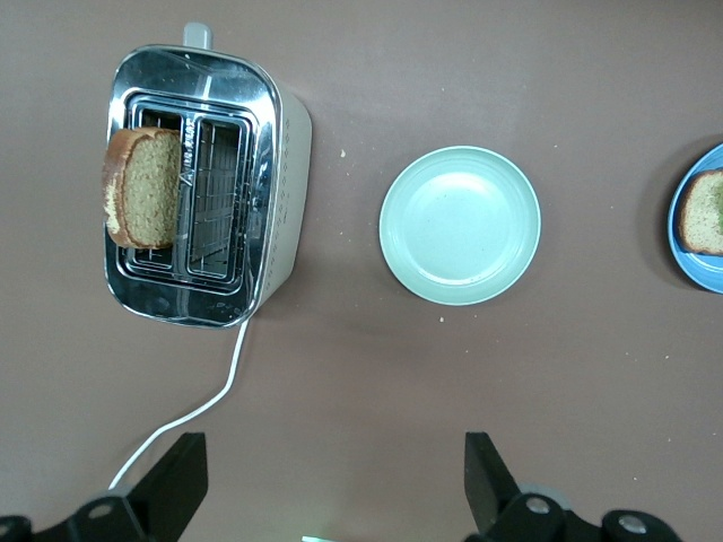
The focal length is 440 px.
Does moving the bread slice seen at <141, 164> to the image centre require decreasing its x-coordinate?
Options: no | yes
no

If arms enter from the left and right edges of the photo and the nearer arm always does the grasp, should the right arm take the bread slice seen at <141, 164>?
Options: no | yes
no

